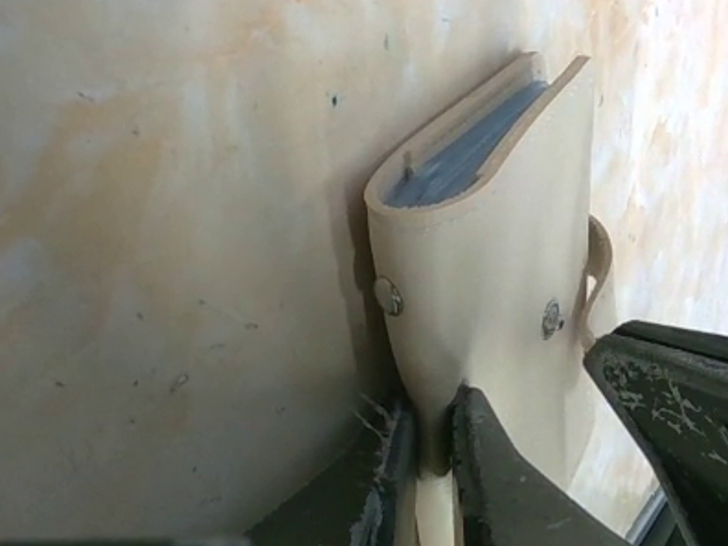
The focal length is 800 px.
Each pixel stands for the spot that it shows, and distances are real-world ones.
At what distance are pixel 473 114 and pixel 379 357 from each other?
0.049 m

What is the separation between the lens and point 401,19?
0.134 meters

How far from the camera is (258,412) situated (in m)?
0.119

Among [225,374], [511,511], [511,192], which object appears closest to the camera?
[511,511]

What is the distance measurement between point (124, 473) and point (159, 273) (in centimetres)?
2.5

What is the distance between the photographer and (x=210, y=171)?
0.104m

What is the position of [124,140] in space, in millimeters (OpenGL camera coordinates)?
(-27, 15, -92)

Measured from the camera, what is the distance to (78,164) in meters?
0.088

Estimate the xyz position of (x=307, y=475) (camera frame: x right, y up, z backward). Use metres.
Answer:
(-0.009, -0.034, -0.132)

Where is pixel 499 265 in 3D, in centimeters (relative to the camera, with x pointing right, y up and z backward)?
(2.4, 0.1, -13.8)

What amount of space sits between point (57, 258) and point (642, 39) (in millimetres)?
213

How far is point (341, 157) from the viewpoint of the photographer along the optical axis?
126 mm

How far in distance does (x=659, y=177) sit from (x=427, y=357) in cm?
19.3

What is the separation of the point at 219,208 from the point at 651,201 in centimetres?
22.2

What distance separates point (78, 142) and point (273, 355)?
4.5 cm

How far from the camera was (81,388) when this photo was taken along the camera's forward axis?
0.304 feet

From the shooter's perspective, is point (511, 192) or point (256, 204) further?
point (511, 192)

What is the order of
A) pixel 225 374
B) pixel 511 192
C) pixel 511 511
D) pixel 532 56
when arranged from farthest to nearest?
pixel 532 56 → pixel 511 192 → pixel 225 374 → pixel 511 511

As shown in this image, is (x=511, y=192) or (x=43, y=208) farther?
(x=511, y=192)

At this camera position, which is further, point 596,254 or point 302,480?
point 596,254

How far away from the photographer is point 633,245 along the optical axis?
275 mm

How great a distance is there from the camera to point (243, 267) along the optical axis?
0.367 feet

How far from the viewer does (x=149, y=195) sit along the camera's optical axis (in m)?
0.097
